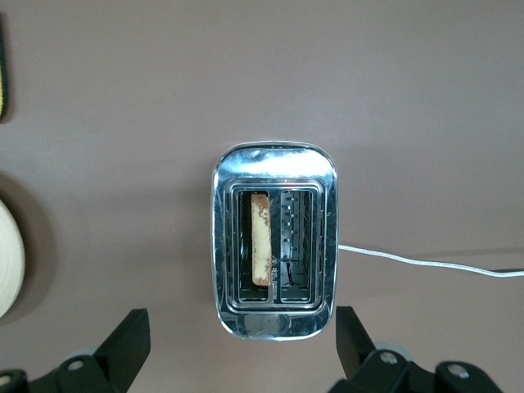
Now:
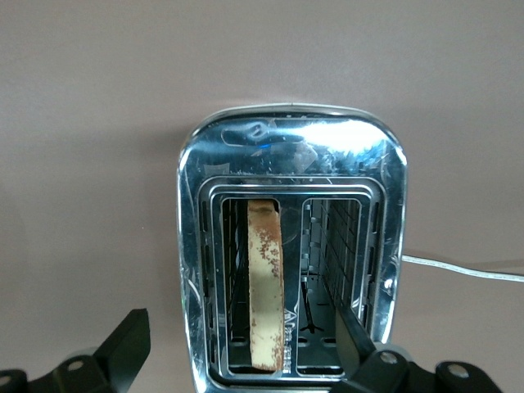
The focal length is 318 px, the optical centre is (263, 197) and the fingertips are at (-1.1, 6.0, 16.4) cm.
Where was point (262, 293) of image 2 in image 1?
[259, 234]
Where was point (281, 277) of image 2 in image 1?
[269, 227]
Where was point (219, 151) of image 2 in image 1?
[237, 165]
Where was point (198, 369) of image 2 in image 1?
[220, 298]
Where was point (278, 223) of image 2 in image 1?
[268, 201]
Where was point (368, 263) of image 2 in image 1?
[320, 229]
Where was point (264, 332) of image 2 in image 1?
[260, 255]
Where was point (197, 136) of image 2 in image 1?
[224, 157]
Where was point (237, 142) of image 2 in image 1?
[246, 160]
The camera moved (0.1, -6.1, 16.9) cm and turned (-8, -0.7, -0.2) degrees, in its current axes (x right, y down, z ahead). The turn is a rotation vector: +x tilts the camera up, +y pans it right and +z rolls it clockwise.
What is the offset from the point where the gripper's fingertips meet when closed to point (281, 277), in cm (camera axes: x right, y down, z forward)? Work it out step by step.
Match in image 1: (269, 227)
Lens distortion: small
Corrected for the turn = (269, 227) rotated by (8, 0.7, 0.2) degrees = (273, 183)
Parallax in y = 183 - 277 = -94 px
Pixels from centre = 183 - 197 = -14 px
Depth = (focal length · move down - pixels from centre · move ahead) / parallax = (318 · (-6.1) - (-14) · 16.9) / (-94) = (-1939.8 - (-236.6)) / (-94) = -1703.2 / (-94) = 18.1 cm
Right of the camera = (x - centre x) · depth / focal length = (281 - 263) · 18.1 / 318 = 1.0 cm
Down from the camera = (y - centre y) · depth / focal length = (277 - 197) · 18.1 / 318 = 4.6 cm
From the fingertips = (right, down, depth) - fingertips = (1.0, 4.6, 18.1) - (-1.1, 6.0, 16.4) = (2.1, -1.4, 1.7) cm
Would the fingertips close on that exact spot? no
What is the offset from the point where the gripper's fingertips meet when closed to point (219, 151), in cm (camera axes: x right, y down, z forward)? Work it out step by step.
Match in image 1: (237, 165)
Lens distortion: small
Corrected for the turn = (237, 165) rotated by (8, 0.7, 0.2) degrees = (241, 119)
Parallax in y = 119 - 151 = -32 px
Pixels from centre = 119 - 197 = -78 px
Depth = (focal length · move down - pixels from centre · move ahead) / parallax = (318 · (-6.1) - (-78) · 16.9) / (-32) = (-1939.8 - (-1318.2)) / (-32) = -621.6 / (-32) = 19.4 cm
Right of the camera = (x - centre x) · depth / focal length = (219 - 263) · 19.4 / 318 = -2.7 cm
Down from the camera = (y - centre y) · depth / focal length = (151 - 197) · 19.4 / 318 = -2.8 cm
From the fingertips = (right, down, depth) - fingertips = (-2.7, -2.8, 19.4) - (-1.1, 6.0, 16.4) = (-1.6, -8.8, 3.0) cm
Would the fingertips close on that exact spot? no
